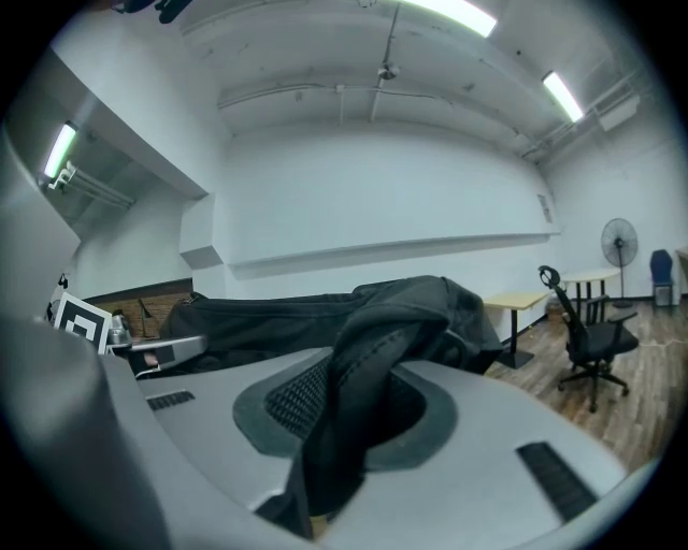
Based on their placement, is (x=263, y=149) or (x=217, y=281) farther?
(x=263, y=149)

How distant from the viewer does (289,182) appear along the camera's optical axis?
1361 mm

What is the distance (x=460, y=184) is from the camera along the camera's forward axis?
4.878ft

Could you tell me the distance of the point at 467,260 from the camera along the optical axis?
5.043 ft

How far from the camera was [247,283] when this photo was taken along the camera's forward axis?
1372mm

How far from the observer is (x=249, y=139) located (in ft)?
4.520

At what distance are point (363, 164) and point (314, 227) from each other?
81.9 centimetres

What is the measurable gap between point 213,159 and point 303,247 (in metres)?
1.315

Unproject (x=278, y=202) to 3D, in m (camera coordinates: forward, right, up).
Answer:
(1.337, -0.601, 0.635)

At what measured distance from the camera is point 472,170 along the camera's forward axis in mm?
1524

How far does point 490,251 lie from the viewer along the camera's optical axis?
1.574m

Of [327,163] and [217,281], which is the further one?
[327,163]

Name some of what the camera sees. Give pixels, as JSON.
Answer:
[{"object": "bag", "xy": [289, 313]}]

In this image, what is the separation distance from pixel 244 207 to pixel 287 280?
2.642 feet

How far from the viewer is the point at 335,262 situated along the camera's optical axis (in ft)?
4.730

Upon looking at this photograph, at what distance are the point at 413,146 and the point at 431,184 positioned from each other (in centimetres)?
52.7

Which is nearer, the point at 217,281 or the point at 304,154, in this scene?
the point at 217,281

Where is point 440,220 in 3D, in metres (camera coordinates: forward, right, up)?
(1.418, 0.927, 0.510)
